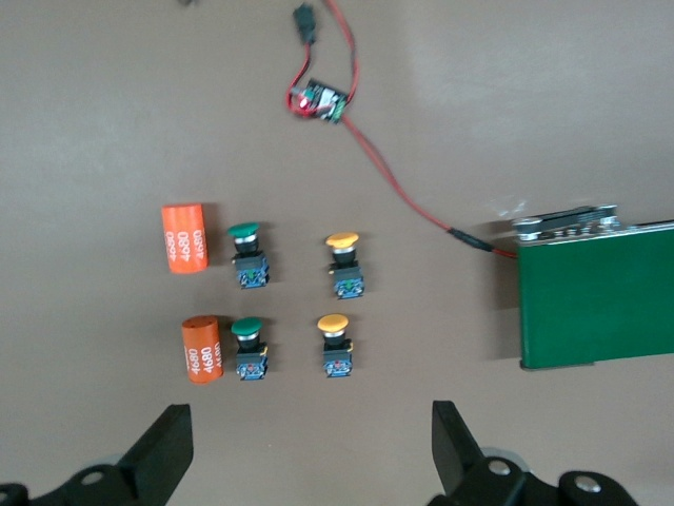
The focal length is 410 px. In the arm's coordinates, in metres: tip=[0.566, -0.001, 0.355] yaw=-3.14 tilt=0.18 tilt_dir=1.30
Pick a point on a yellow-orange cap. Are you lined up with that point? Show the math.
Yellow-orange cap: at (344, 239)
Going straight down, the gripper lands at: (344, 236)
Gap right in the picture: about 0.000 m
Gap up in the picture: about -0.003 m
Picture right, in the arm's axes = (cos(yaw), sin(yaw)) = (cos(-3.14), sin(-3.14)) = (-1.000, -0.002)
Picture up, in the arm's axes = (-sin(yaw), cos(yaw)) = (0.002, -1.000)
Move = gap right * picture right + gap up * picture up = 0.000 * (-1.000, -0.002) + (-0.003) * (0.002, -1.000) = (0.000, 0.003) m
New position = tip + move = (0.566, -0.001) + (0.000, 0.003) = (0.566, 0.002) m
Length of the move = sqrt(0.000^2 + 0.003^2) = 0.003 m
Lined up (within 0.02 m)? 0.003 < 0.02, so yes
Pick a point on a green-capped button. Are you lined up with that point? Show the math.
Green-capped button: at (244, 327)
Going straight down, the gripper lands at: (344, 236)
Gap right in the picture: about -0.132 m
Gap up in the picture: about -0.119 m
Picture right, in the arm's axes = (cos(yaw), sin(yaw)) = (cos(-3.14), sin(-3.14)) = (-1.000, -0.002)
Picture up, in the arm's axes = (-sin(yaw), cos(yaw)) = (0.002, -1.000)
Move = gap right * picture right + gap up * picture up = -0.132 * (-1.000, -0.002) + (-0.119) * (0.002, -1.000) = (0.132, 0.119) m
New position = tip + move = (0.566, -0.001) + (0.132, 0.119) = (0.698, 0.118) m
Length of the move = sqrt(0.132^2 + 0.119^2) = 0.178 m
Lined up (within 0.02 m)? 0.178 >= 0.02, so no
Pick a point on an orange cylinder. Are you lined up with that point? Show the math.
Orange cylinder: at (183, 218)
Going straight down, the gripper lands at: (344, 236)
Gap right in the picture: about -0.190 m
Gap up in the picture: about 0.027 m
Picture right, in the arm's axes = (cos(yaw), sin(yaw)) = (cos(-3.14), sin(-3.14)) = (-1.000, -0.002)
Picture up, in the arm's axes = (-sin(yaw), cos(yaw)) = (0.002, -1.000)
Move = gap right * picture right + gap up * picture up = -0.190 * (-1.000, -0.002) + 0.027 * (0.002, -1.000) = (0.190, -0.027) m
New position = tip + move = (0.566, -0.001) + (0.190, -0.027) = (0.756, -0.028) m
Length of the move = sqrt(0.190^2 + (-0.027)^2) = 0.192 m
Lined up (within 0.02 m)? 0.192 >= 0.02, so no
